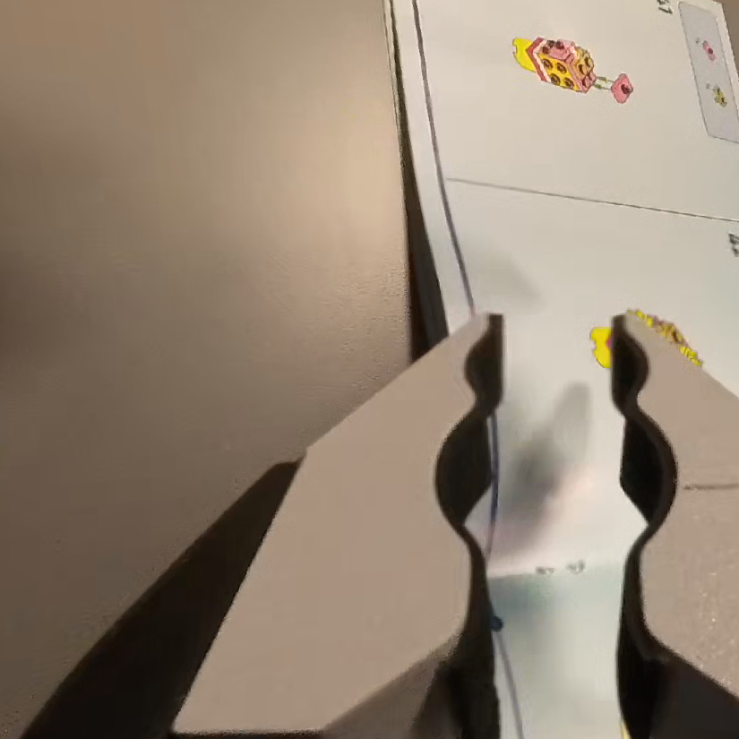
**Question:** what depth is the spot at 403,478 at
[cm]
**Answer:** Approximately 9.5 centimeters.

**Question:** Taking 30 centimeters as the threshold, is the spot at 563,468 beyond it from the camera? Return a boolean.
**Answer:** False

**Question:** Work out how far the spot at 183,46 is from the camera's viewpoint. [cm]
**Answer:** Approximately 17.5 centimeters.

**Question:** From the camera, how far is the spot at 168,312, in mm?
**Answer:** Approximately 154 millimeters.

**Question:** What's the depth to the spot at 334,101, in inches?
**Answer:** Approximately 7.1 inches.

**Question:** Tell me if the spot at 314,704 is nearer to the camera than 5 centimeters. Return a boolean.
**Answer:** False

